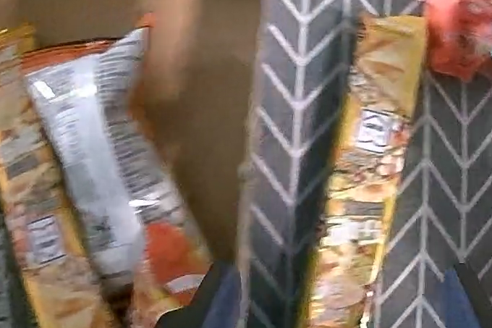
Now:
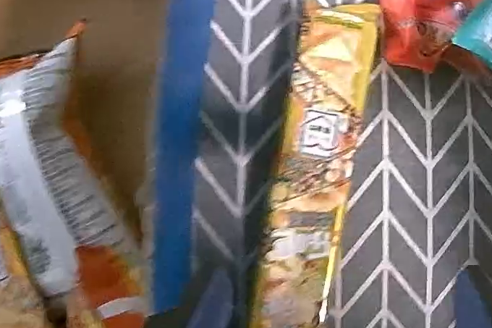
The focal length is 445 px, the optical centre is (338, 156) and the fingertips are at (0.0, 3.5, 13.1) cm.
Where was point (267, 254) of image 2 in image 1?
[322, 239]
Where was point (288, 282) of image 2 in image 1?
[340, 266]
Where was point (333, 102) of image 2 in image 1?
[387, 103]
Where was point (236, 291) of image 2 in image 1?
[285, 276]
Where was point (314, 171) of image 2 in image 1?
[368, 165]
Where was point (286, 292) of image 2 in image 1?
[338, 276]
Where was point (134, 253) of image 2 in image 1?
[198, 235]
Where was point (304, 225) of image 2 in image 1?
[357, 214]
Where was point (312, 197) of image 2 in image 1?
[366, 188]
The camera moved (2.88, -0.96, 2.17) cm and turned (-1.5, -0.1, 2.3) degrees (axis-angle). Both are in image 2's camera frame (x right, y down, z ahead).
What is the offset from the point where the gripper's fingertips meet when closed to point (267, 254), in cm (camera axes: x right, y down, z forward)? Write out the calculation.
Same point in image 1: (322, 239)
Lens distortion: small
With the camera's turn undone = (322, 239) rotated by (1.5, 0.1, -2.3) degrees = (326, 228)
Shift in x = 326 - 267 = 59 px
Pixels from centre = 326 - 338 = -12 px
Depth = (focal length * move right - pixels from centre * move ahead) / shift = (445 * 2.88 - (-12) * 2.17) / 59 = (1281.6 - (-26.04)) / 59 = 1307.64 / 59 = 22.2 cm
Right of the camera = (x - centre x) * depth / focal length = (267 - 338) * 22.2 / 445 = -3.5 cm
Down from the camera = (y - centre y) * depth / focal length = (254 - 156) * 22.2 / 445 = 4.9 cm
Offset = (right, down, depth) - fingertips = (-3.5, 4.9, 22.2) - (0.0, 3.5, 13.1) = (-3.5, 1.4, 9.1) cm
Between the fingers? no
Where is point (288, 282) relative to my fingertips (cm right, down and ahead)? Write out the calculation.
Same point in image 1: (340, 266)
Lens distortion: small
With the camera's turn undone = (340, 266) rotated by (1.5, 0.1, -2.3) degrees = (345, 254)
Shift in x = 345 - 288 = 57 px
Pixels from centre = 345 - 338 = 7 px
Depth = (focal length * move right - pixels from centre * move ahead) / shift = (445 * 2.88 - 7 * 2.17) / 57 = (1281.6 - 15.19) / 57 = 1266.41 / 57 = 22.2 cm
Right of the camera ~ -2.6 cm
Down from the camera ~ 6.4 cm
Offset = (right, down, depth) - fingertips = (-2.6, 6.4, 22.2) - (0.0, 3.5, 13.1) = (-2.6, 2.9, 9.1) cm
Between the fingers? no
